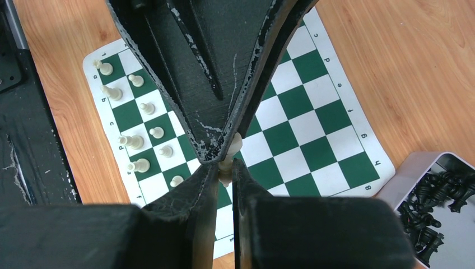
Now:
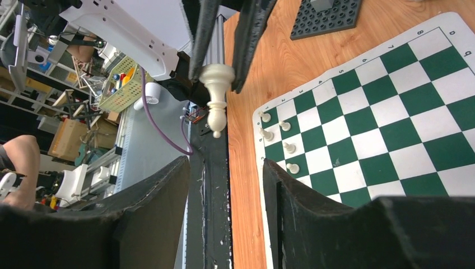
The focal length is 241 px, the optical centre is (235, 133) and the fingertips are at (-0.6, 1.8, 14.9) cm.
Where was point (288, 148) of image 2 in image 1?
[146, 109]
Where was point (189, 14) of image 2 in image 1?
out of view
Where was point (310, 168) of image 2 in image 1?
[176, 130]
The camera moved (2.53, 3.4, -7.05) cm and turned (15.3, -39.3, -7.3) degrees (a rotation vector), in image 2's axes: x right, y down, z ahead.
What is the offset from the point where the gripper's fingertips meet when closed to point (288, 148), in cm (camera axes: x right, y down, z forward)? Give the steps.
In image 1: (146, 109)
Lens distortion: small
With the camera's turn undone = (146, 109) rotated by (-15.3, 39.3, 7.3) degrees = (318, 176)
Disparity in x = 318 - 288 = 30 px
Pixels from centre = 318 - 235 = 83 px
Depth = (focal length * move right - pixels from centre * move ahead) / disparity = (241 * 2.53 - 83 * (-7.05)) / 30 = (609.73 - (-585.15)) / 30 = 1194.88 / 30 = 39.8 cm
Right of the camera = (x - centre x) * depth / focal length = (288 - 235) * 39.8 / 241 = 8.8 cm
Down from the camera = (y - centre y) * depth / focal length = (148 - 133) * 39.8 / 241 = 2.5 cm
From the fingertips = (right, down, depth) - fingertips = (8.8, 2.5, 39.8) - (-0.6, 1.8, 14.9) = (9.4, 0.7, 24.9) cm
Is that point where the fingertips would close? no
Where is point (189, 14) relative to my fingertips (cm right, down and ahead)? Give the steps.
In image 1: out of view, so can't triangulate
Estimated depth ≈ 15.8 cm
Right of the camera = (x - centre x) * depth / focal length = (189 - 235) * 15.8 / 241 = -3.0 cm
Down from the camera = (y - centre y) * depth / focal length = (14 - 133) * 15.8 / 241 = -7.8 cm
From the fingertips = (right, down, depth) - fingertips = (-3.0, -7.8, 15.8) - (-0.6, 1.8, 14.9) = (-2.4, -9.6, 0.9) cm
Is that point where the fingertips would close? no
